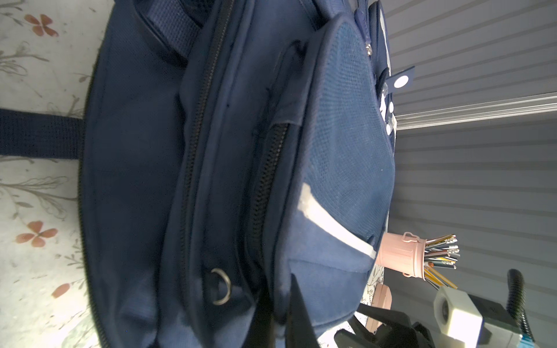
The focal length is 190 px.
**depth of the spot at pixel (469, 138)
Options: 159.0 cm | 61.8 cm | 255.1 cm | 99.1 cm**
61.8 cm

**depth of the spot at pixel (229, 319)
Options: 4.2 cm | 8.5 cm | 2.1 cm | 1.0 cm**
8.5 cm

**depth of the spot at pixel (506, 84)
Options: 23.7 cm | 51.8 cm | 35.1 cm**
51.8 cm

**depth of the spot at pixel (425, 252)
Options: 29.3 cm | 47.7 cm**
47.7 cm

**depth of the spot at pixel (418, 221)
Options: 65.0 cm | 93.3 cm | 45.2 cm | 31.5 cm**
65.0 cm

